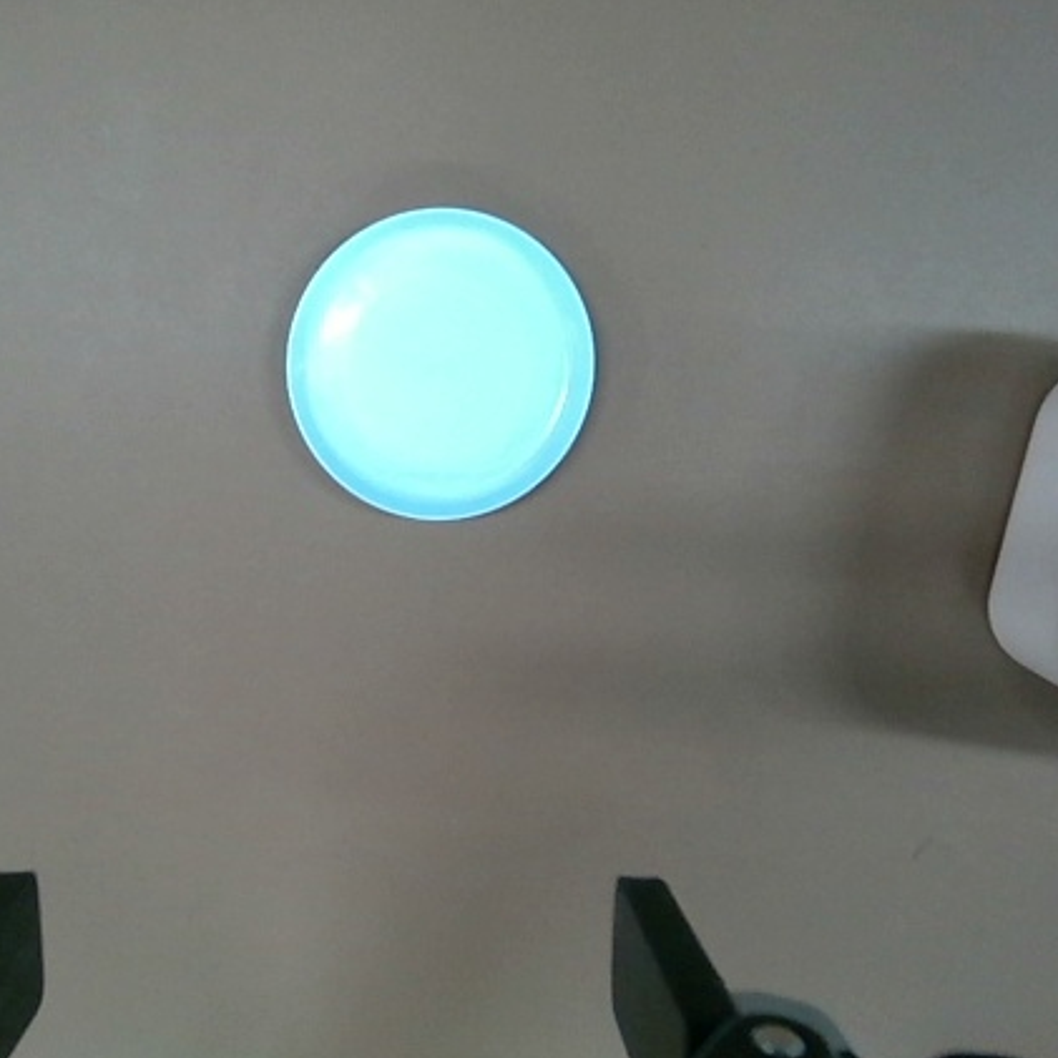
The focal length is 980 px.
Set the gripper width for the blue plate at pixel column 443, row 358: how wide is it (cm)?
Maybe 18.6 cm.
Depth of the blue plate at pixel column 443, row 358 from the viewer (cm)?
The blue plate at pixel column 443, row 358 sits about 59.9 cm away.
